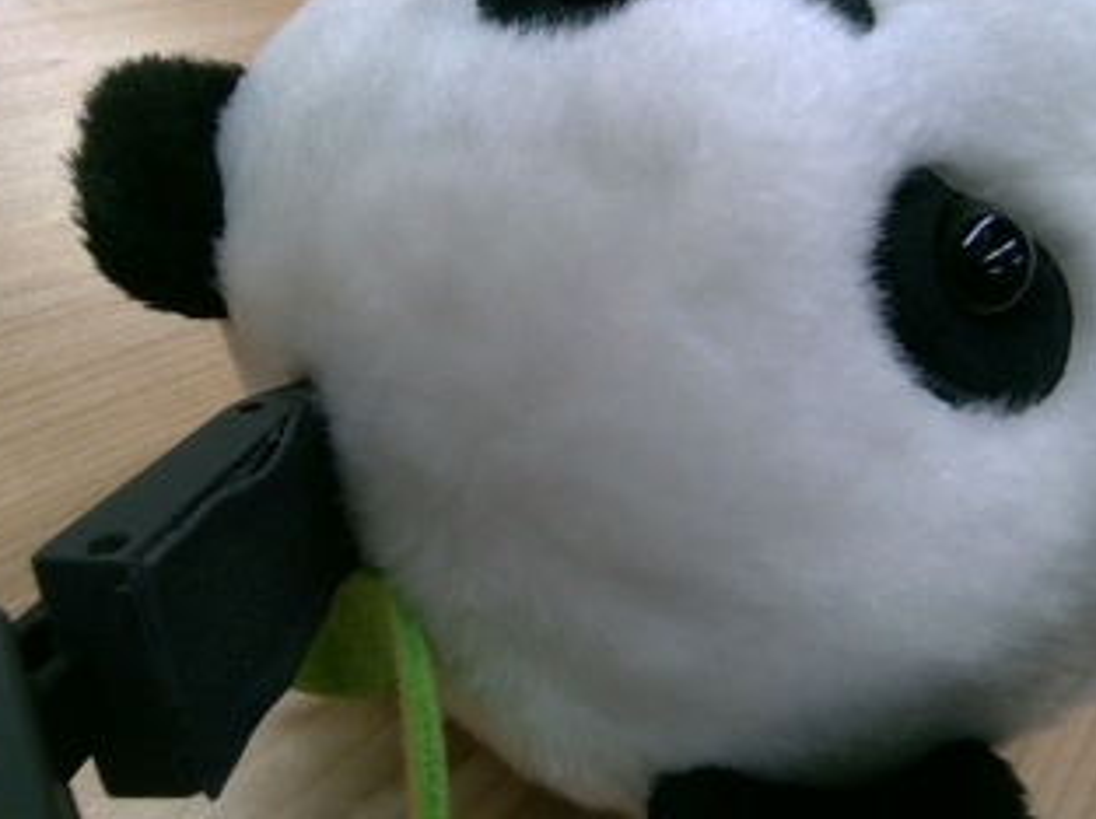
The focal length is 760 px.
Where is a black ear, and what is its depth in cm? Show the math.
Location: (152, 218)
Endpoints: (144, 302), (161, 62)
Span in pixels = √((161 - 144)² + (302 - 62)²) = 241 px
Physical span ≈ 2.9 cm
Distance = focal length · physical span / span in pixels = 760 · 2.9 / 241 = 9.1 cm
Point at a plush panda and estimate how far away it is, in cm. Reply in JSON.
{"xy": [740, 267], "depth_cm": 7.1}
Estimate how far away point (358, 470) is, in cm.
8.0
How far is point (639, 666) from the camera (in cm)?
7.9
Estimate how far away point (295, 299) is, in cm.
8.6
